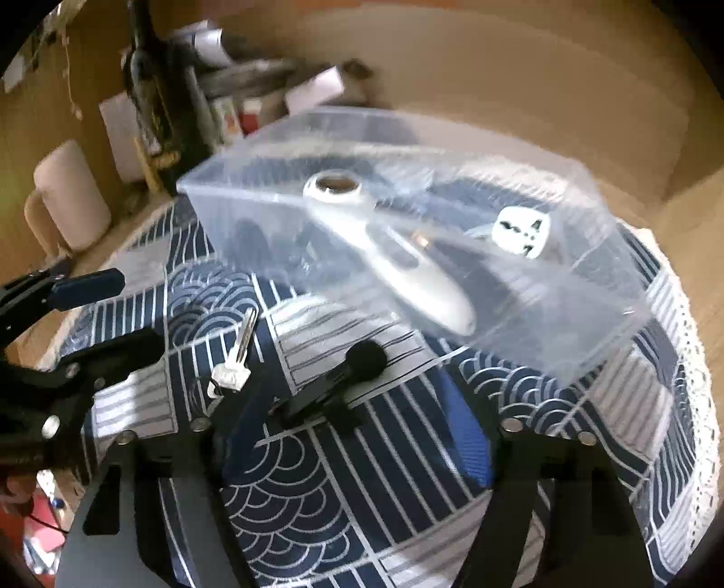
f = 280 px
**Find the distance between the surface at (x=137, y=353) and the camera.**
9.4 cm.

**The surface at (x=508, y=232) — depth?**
16.0 cm.

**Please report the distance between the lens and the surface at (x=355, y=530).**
9.0 cm.

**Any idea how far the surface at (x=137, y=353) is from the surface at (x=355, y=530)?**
12.3 cm.

